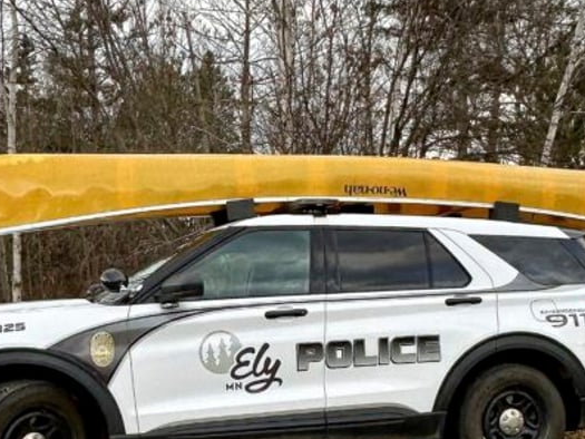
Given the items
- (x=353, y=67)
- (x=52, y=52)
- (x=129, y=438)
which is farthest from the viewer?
(x=52, y=52)

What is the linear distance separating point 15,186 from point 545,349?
3.82 metres

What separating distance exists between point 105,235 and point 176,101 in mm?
2435

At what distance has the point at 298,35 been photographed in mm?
11390

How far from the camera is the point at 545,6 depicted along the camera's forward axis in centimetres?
1286

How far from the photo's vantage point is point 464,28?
11137 mm

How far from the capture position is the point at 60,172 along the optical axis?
18.7 ft

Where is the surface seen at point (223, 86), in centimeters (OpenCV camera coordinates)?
(-105, -202, 1281)

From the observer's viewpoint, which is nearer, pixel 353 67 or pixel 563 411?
pixel 563 411

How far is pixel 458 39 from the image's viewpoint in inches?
441

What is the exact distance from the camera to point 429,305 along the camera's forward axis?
5.80 m

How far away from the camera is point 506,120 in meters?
13.1

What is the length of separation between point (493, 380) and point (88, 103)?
32.1 feet

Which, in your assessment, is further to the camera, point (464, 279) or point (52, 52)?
point (52, 52)

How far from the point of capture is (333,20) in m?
11.0

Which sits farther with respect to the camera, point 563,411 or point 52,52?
point 52,52

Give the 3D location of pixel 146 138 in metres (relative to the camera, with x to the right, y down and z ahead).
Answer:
(-2.24, -1.24, 12.90)

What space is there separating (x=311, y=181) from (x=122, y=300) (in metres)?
1.59

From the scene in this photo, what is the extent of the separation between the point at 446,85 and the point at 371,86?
1.06 metres

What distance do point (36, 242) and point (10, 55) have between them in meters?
3.23

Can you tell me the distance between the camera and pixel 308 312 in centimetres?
556

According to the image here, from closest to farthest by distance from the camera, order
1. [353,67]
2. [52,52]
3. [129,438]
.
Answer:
[129,438] → [353,67] → [52,52]

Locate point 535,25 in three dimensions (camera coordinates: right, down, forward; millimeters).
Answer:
(3599, -2884, 12671)
